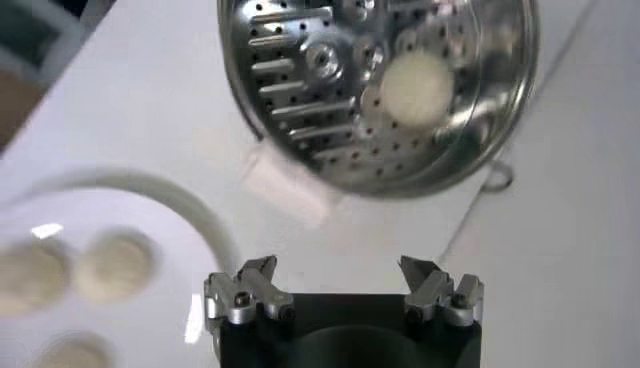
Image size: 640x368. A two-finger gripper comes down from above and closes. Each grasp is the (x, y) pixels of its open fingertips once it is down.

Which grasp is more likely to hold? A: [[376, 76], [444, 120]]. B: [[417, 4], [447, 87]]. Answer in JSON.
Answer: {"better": "A", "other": "slips"}

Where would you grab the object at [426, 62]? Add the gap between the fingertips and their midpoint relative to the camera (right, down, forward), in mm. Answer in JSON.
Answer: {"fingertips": [[399, 48], [427, 131]], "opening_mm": 90, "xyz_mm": [94, -99, 341]}

